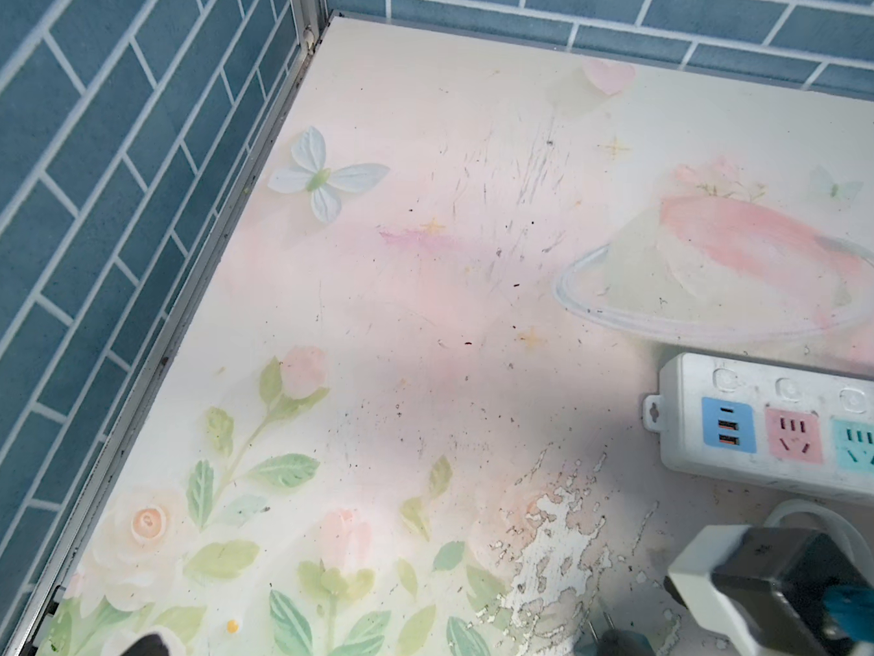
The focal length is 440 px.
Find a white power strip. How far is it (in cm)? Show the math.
Pixel: (715, 438)
Edges: (824, 495), (845, 377)
Size in the image = √((845 - 824)² + (495 - 377)²) = 120 px
Real size ≈ 8.4 cm
Distance from the camera = focal length · real size / size in the image = 440 · 8.4 / 120 = 30.8 cm
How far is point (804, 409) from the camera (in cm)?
30.7
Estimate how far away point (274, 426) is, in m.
0.355
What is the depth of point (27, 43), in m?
0.264
